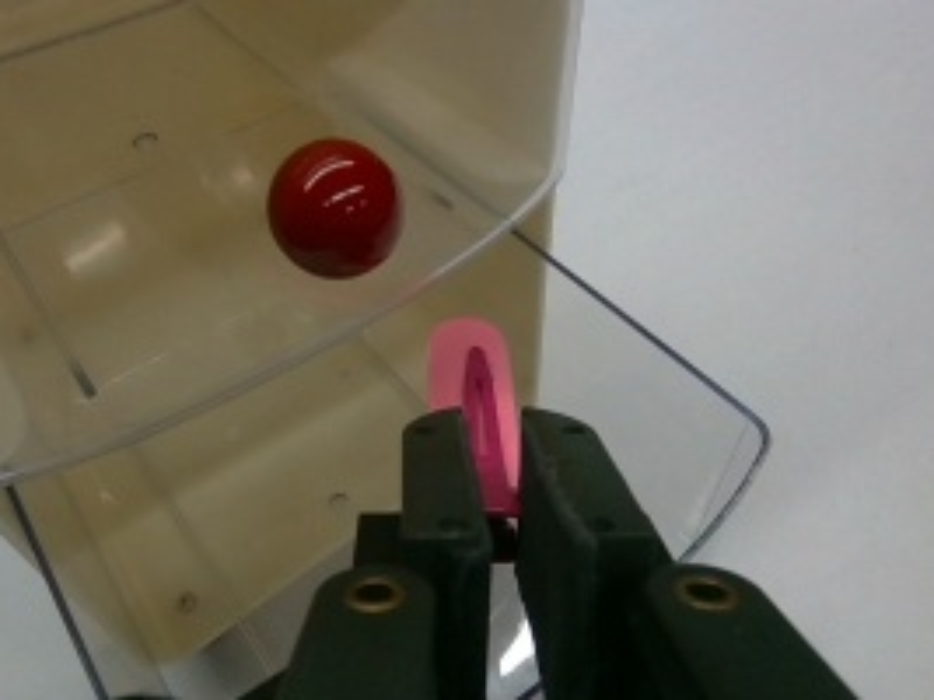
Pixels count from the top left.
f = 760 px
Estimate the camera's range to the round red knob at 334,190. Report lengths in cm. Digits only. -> 9
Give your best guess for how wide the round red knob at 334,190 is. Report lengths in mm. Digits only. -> 16
